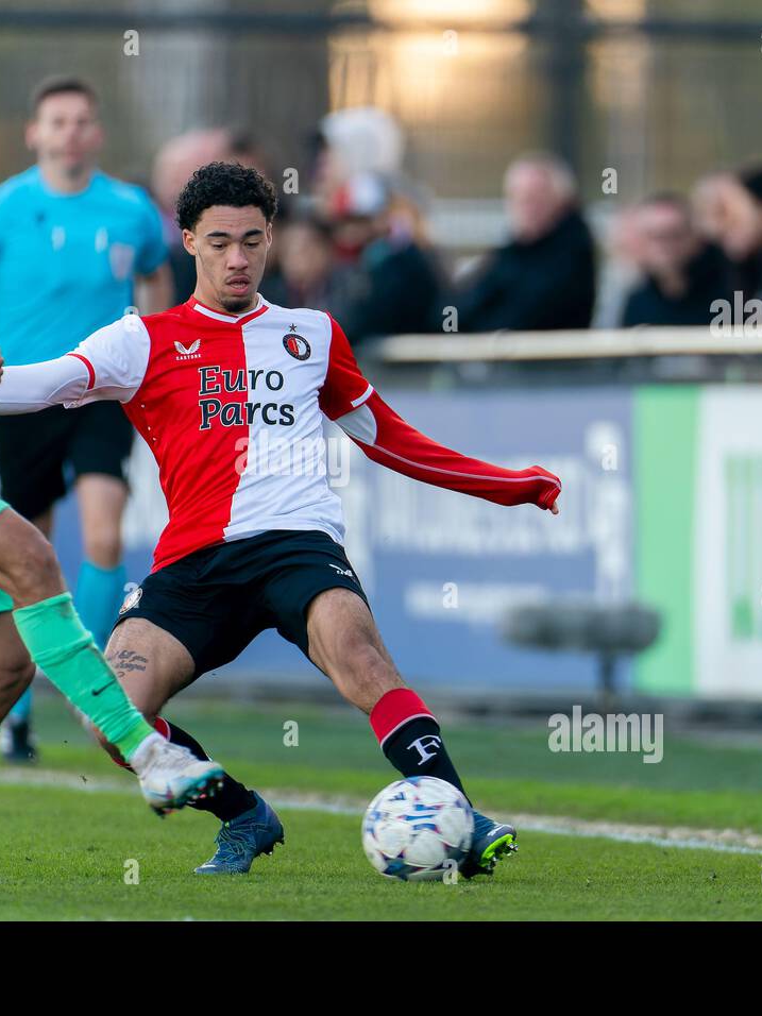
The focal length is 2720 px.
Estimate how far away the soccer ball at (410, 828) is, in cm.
692.2
